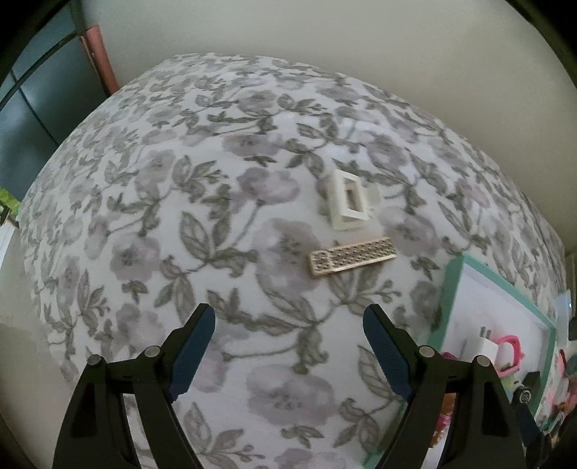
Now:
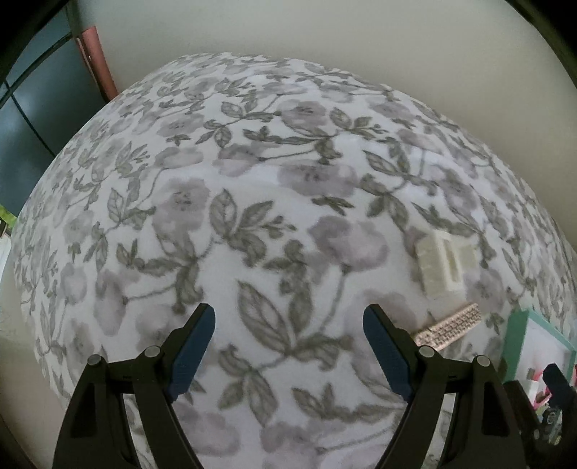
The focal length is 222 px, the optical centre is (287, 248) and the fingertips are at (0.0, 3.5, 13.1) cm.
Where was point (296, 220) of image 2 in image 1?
[229, 171]
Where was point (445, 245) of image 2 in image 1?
[346, 182]
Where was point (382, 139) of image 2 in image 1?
[316, 114]
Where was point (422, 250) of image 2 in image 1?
[328, 189]
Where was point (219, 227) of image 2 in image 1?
[177, 179]
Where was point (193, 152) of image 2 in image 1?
[169, 132]
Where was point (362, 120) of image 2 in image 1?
[305, 101]
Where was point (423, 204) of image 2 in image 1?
[343, 159]
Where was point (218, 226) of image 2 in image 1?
[177, 178]
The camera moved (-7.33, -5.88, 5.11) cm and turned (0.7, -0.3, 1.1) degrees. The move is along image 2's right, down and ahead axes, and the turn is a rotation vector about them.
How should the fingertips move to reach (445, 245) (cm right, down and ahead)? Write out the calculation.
In image 1: (346, 182)
Lens distortion: too large to triangulate
Depth by eye ≈ 15.1 cm
Right of the camera ≈ 13.1 cm
Down from the camera ≈ -0.2 cm
From the fingertips = (right, down, depth) − fingertips = (13.1, -0.2, 15.1) − (0.0, 3.5, 13.1) = (13.1, -3.7, 2.0) cm
Between the fingers? no
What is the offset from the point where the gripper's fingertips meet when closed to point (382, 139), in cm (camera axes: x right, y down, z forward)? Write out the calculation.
In image 1: (316, 114)
Lens distortion: too large to triangulate
Depth by eye ≈ 22.7 cm
Right of the camera ≈ 11.4 cm
Down from the camera ≈ -13.0 cm
From the fingertips = (right, down, depth) − fingertips = (11.4, -13.0, 22.7) − (0.0, 3.5, 13.1) = (11.4, -16.5, 9.6) cm
Between the fingers? no
